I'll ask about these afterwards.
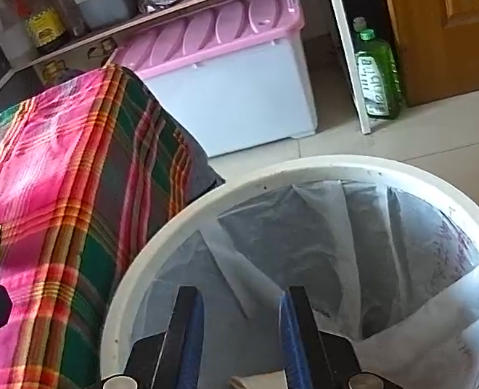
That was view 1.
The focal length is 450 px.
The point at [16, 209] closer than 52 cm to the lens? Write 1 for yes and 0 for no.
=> 1
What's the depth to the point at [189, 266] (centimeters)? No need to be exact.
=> 32
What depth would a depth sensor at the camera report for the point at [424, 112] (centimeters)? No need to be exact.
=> 107
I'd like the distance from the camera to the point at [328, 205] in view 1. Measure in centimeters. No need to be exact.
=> 33
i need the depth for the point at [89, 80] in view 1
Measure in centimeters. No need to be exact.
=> 50
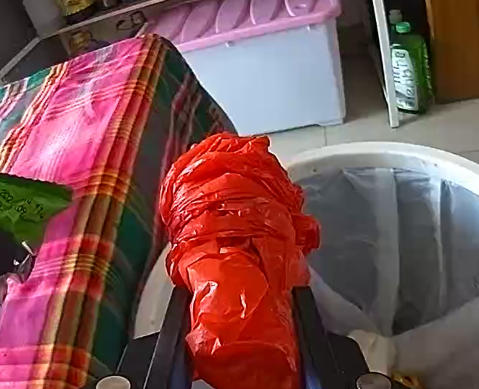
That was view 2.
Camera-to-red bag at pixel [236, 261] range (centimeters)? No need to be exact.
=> 12
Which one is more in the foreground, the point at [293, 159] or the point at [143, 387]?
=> point at [143, 387]
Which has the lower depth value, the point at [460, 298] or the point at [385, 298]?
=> point at [460, 298]
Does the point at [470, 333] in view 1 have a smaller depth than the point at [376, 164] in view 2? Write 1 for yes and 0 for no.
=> 1
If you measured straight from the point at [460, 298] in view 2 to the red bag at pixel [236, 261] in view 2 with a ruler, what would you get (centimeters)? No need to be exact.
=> 26
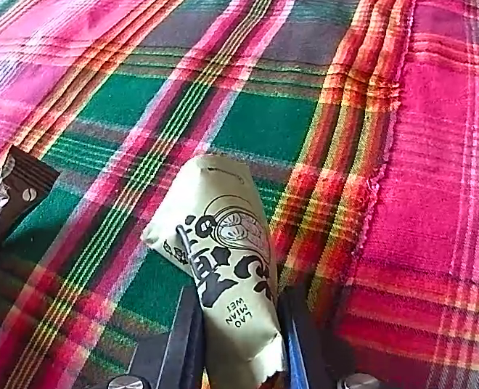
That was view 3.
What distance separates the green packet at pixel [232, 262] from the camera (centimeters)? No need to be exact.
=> 11
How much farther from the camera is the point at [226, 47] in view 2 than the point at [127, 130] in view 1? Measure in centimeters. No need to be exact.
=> 53
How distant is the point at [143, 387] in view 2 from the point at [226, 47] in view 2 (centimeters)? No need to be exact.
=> 98
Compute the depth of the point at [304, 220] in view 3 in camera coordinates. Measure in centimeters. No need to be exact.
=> 15
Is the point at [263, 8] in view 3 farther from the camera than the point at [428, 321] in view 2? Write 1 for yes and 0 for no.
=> 0
